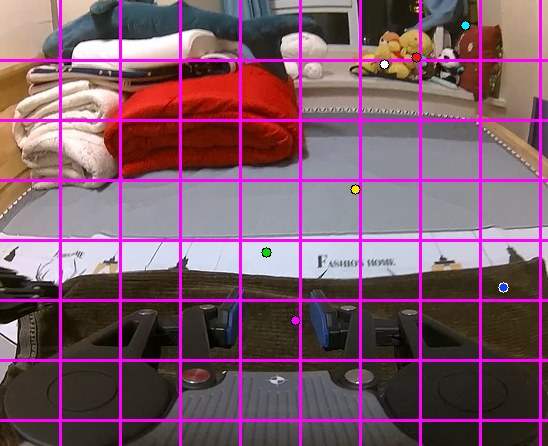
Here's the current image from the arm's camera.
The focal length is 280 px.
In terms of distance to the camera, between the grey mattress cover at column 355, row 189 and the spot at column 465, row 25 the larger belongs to the spot at column 465, row 25.
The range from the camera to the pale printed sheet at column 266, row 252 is 46.5 cm.
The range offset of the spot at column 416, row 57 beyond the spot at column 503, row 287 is 70.6 cm.
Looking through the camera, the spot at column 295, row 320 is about 33.8 cm away.
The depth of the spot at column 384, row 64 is 111.2 cm.
